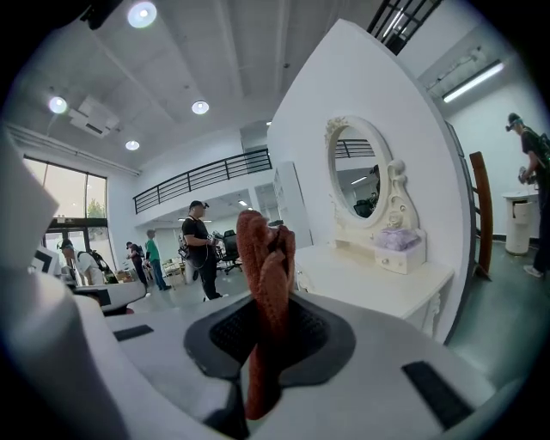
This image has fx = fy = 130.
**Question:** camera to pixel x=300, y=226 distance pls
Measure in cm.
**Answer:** It's about 180.6 cm away.

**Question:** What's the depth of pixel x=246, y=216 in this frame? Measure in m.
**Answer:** About 0.100 m.

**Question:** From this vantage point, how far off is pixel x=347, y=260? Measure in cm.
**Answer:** Looks like 62.4 cm.

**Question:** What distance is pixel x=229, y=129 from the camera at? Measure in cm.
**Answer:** The depth is 415.4 cm.

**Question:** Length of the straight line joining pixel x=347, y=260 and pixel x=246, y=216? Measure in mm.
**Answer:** Straight line: 696 mm.

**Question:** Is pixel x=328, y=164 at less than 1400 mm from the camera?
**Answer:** yes

